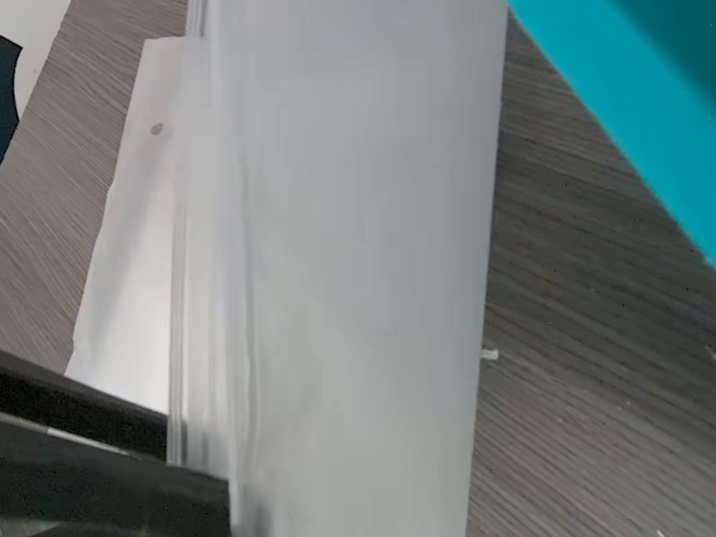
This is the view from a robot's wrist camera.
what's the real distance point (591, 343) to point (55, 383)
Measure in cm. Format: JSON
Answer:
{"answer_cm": 16.0}
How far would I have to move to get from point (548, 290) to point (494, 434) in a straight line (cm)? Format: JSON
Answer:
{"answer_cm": 4.9}
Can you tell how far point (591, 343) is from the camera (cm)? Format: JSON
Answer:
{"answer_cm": 20.0}
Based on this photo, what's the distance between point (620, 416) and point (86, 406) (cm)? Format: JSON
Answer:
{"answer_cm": 15.5}
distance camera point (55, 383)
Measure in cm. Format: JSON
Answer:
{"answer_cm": 12.6}
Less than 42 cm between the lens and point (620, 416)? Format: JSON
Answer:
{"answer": true}
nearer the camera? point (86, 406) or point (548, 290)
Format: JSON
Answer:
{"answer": "point (86, 406)"}
